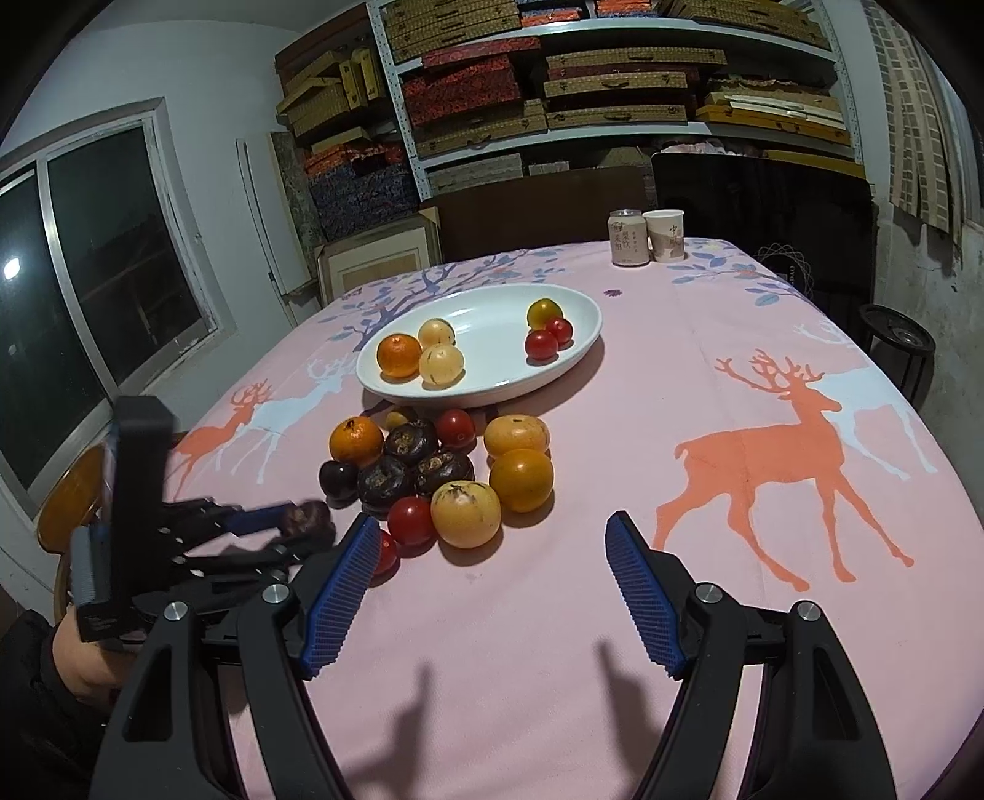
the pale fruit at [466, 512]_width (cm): 4
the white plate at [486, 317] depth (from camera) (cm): 46
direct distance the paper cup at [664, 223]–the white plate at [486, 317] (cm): 34
